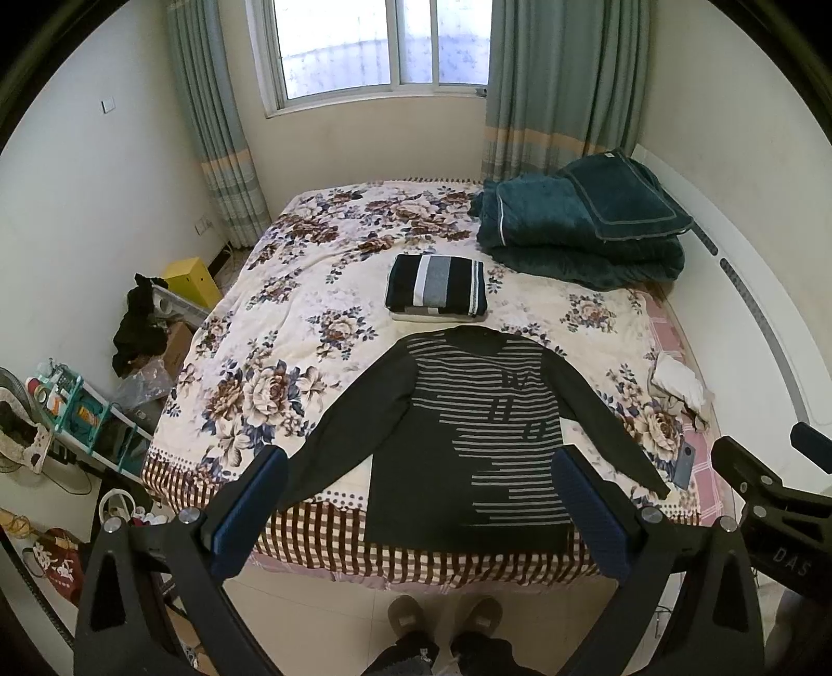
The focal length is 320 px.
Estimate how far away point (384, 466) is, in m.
0.43
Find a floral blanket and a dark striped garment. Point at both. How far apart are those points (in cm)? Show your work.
Floral blanket: pixel (304, 320), depth ≈ 62.4 cm
Dark striped garment: pixel (423, 285), depth ≈ 58.6 cm
Gap across the image ≈ 24.7 cm
Depth gap = 62.4 − 58.6 = 3.8 cm
Straight-line distance = √(gap across the image² + depth gap²) = √(24.7² + 3.8²) = 25.0 cm
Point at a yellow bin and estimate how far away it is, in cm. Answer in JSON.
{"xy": [189, 277], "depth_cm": 91.4}
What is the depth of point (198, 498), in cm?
40.0
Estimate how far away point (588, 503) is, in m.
0.09
